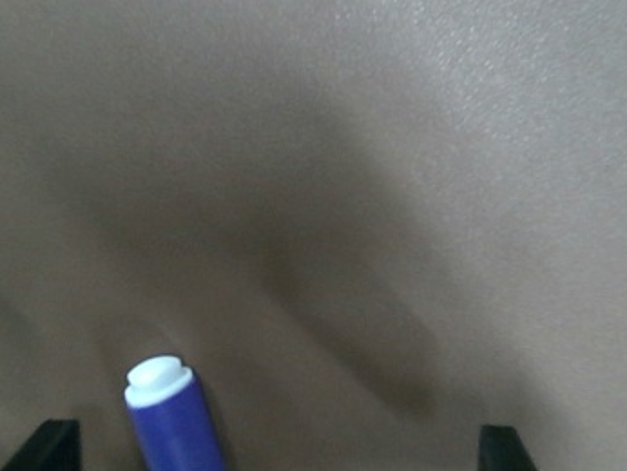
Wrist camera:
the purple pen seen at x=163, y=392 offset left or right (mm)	24 left
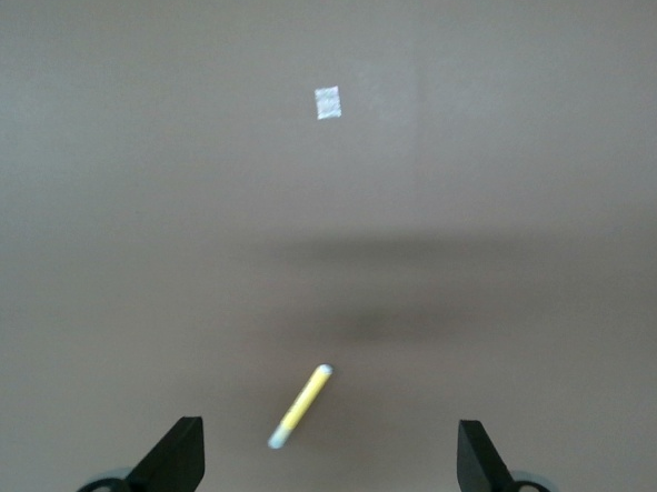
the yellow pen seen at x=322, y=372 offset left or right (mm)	34 left
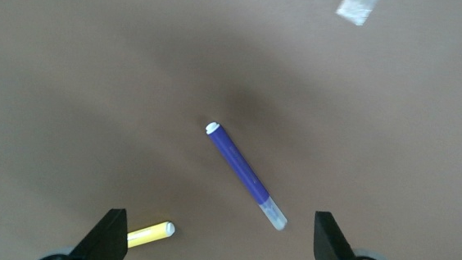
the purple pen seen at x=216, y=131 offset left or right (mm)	14 left
